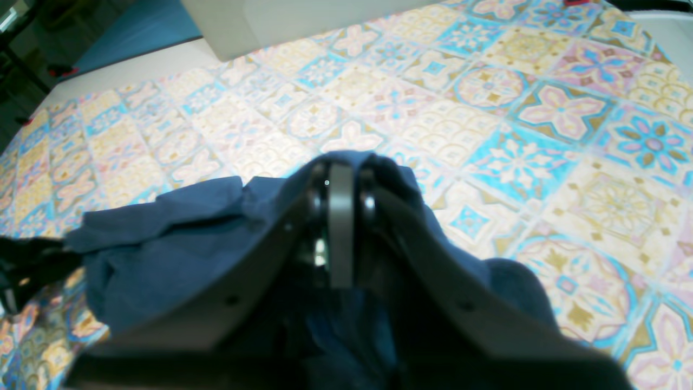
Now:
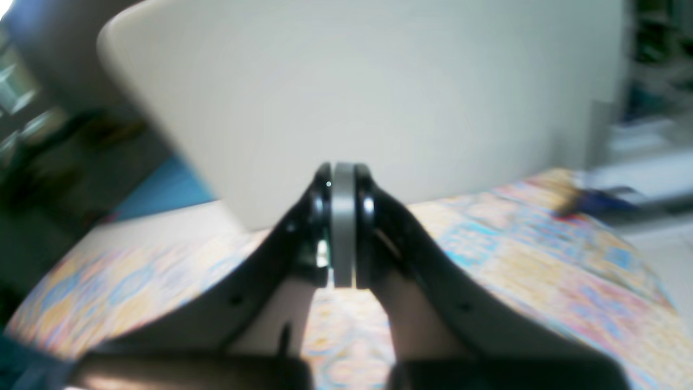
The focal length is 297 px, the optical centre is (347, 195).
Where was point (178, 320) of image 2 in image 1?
on the gripper
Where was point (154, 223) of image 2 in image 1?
[120, 69]
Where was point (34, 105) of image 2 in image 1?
out of view
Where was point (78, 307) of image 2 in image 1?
[53, 145]
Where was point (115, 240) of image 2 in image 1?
[80, 89]
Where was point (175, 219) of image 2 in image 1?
[143, 62]
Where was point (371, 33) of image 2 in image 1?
out of view
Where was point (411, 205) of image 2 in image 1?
[407, 14]
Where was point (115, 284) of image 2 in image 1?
[88, 122]
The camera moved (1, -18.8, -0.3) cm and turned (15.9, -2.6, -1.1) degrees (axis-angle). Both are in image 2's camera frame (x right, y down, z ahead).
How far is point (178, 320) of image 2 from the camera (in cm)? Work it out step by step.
In image 1: it moves with the camera, so can't triangulate
Depth ≈ 5.2 cm
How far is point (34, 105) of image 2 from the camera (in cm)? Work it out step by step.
In image 1: out of view, so can't triangulate
Depth ≈ 214.3 cm
